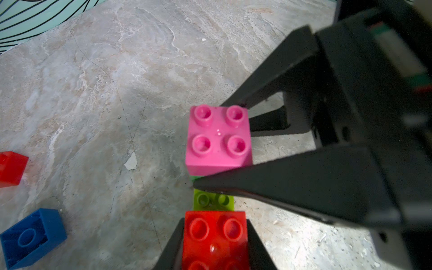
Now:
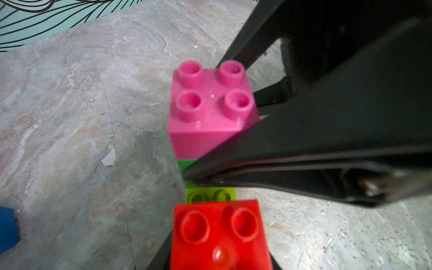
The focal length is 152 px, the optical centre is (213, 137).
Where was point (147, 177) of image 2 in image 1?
[166, 180]
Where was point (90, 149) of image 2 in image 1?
[113, 154]
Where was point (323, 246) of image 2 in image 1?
[318, 241]
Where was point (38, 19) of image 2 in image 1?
[38, 8]
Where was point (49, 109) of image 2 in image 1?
[69, 113]
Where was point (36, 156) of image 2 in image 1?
[66, 160]
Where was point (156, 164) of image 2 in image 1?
[173, 168]
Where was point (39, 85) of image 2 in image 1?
[54, 86]
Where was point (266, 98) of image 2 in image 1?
moved
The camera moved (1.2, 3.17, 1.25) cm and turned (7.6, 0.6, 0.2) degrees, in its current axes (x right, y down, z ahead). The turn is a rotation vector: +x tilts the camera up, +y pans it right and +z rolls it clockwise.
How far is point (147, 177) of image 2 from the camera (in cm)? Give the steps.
In image 1: (166, 180)
Lens distortion: small
Without the rotation = (166, 180) rotated by (-7.6, -0.6, -0.2) degrees = (162, 203)
Shift in y = 203 - 177 = 26 px
Pixels from centre = 203 - 137 = 66 px
Depth = (focal length * move down - pixels from centre * move ahead) / shift = (152 * 3.17 - 66 * 1.25) / 26 = (481.84 - 82.5) / 26 = 399.34 / 26 = 15.4 cm
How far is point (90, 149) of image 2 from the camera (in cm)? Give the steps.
In image 1: (113, 154)
Lens distortion: small
Without the rotation = (113, 154) rotated by (-7.6, -0.6, -0.2) degrees = (108, 175)
Shift in y = 175 - 149 = 26 px
Pixels from centre = 175 - 137 = 38 px
Depth = (focal length * move down - pixels from centre * move ahead) / shift = (152 * 3.17 - 38 * 1.25) / 26 = (481.84 - 47.5) / 26 = 434.34 / 26 = 16.7 cm
